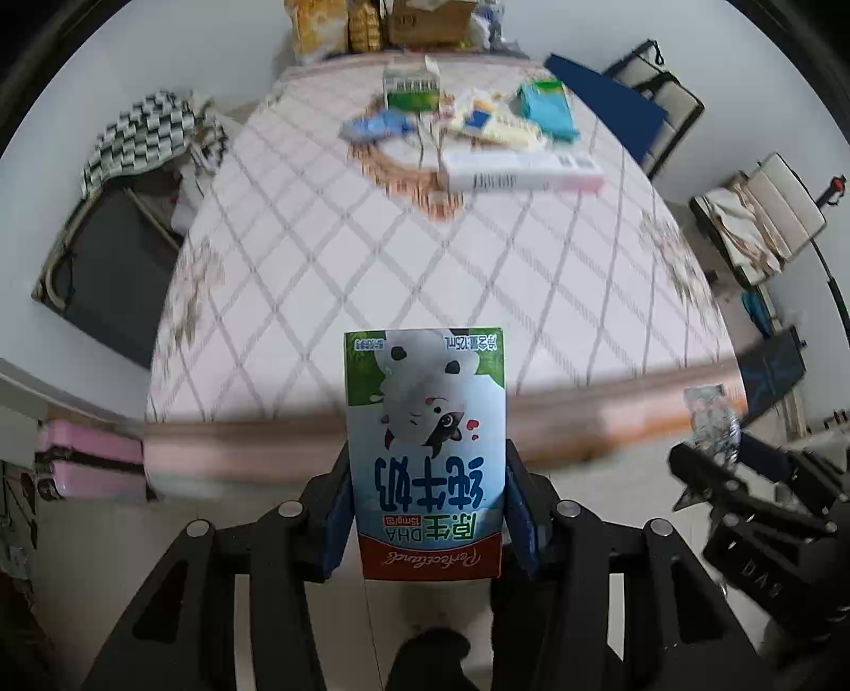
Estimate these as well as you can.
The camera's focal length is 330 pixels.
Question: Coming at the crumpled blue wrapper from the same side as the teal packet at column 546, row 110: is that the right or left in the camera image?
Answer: right

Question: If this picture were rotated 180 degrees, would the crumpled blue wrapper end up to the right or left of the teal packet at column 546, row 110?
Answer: right

